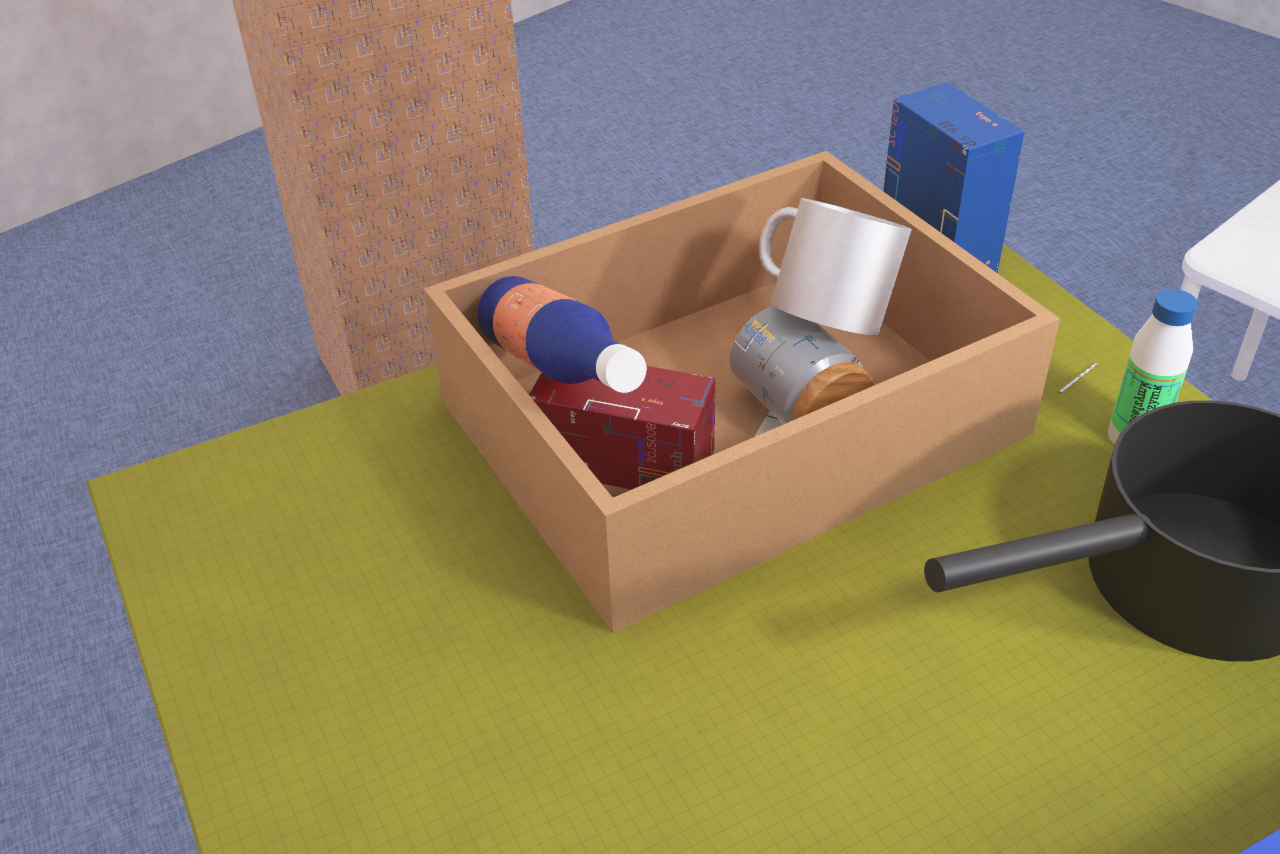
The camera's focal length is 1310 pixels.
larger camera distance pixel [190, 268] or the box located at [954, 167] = pixel [190, 268]
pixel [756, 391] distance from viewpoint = 1.078 m
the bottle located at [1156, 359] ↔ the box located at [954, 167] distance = 0.252 m
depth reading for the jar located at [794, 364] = 1.040 m
